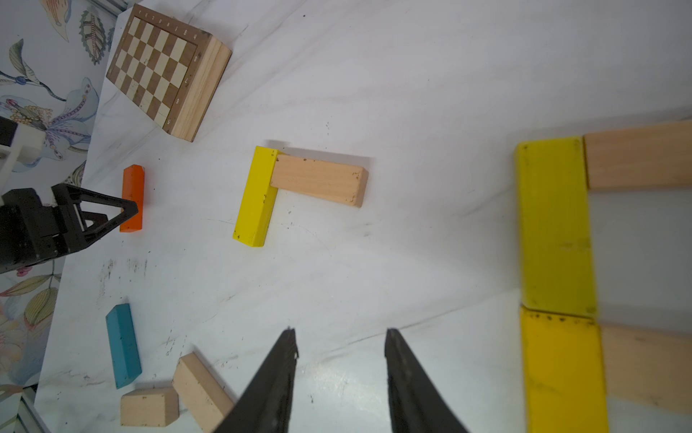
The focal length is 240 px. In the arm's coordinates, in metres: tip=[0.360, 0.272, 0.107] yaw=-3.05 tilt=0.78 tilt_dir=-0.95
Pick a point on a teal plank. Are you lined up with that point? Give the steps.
Teal plank: pixel (122, 345)
Where the gripper would land if it went straight down: (395, 306)
Error right in the image ≈ -0.336 m
Error up in the image ≈ -0.069 m
Image right, in the arm's axes = (cos(yaw), sin(yaw)) = (cos(-3.05), sin(-3.05)) = (-0.996, -0.091)
Image up, in the arm's axes = (-sin(yaw), cos(yaw)) = (0.091, -0.996)
Move = error right × image right + error up × image up = -0.336 × (-0.996, -0.091) + (-0.069) × (0.091, -0.996) = (0.328, 0.099) m
Target = tip + move = (0.360, 0.272) + (0.328, 0.099) = (0.688, 0.371) m
Length of the move = √(0.328² + 0.099²) = 0.343 m
Lined up (within 0.02 m)? 0.343 ≥ 0.02, so no
